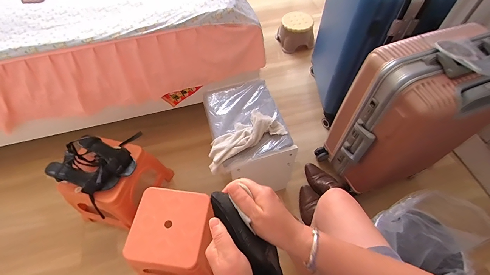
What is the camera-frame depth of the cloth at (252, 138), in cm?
82.4
